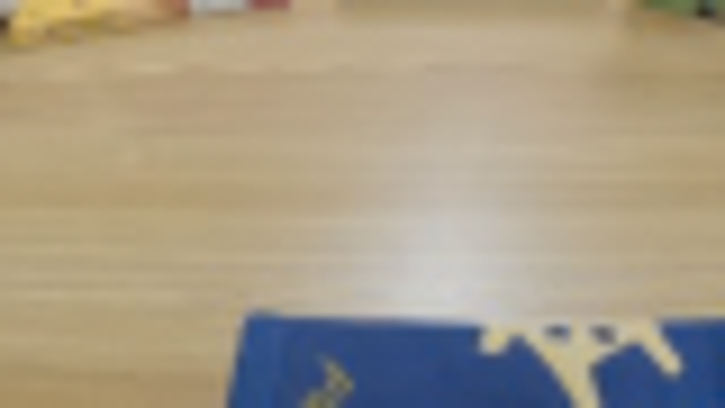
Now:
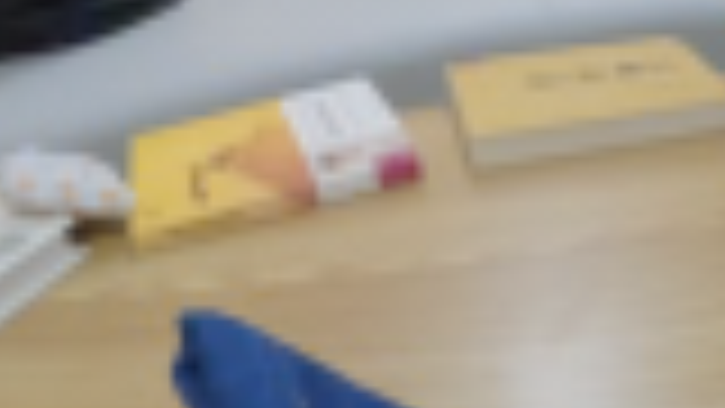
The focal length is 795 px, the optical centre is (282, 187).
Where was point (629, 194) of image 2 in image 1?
[487, 33]
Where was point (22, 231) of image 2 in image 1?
out of view
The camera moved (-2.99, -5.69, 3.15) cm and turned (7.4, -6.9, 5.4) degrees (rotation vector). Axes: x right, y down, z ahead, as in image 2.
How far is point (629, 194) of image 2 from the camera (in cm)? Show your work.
Same point in image 1: (487, 33)
Lens distortion: too large to triangulate
Depth ≈ 47.0 cm
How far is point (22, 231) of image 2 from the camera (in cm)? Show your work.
Same point in image 1: out of view, so can't triangulate
Depth ≈ 51.2 cm
